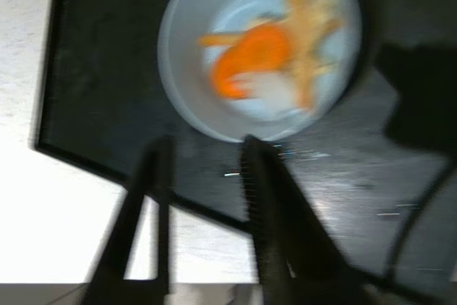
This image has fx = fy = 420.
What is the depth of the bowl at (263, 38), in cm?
28.8
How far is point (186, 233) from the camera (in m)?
0.370
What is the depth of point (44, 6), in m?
0.424
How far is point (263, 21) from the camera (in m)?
0.286
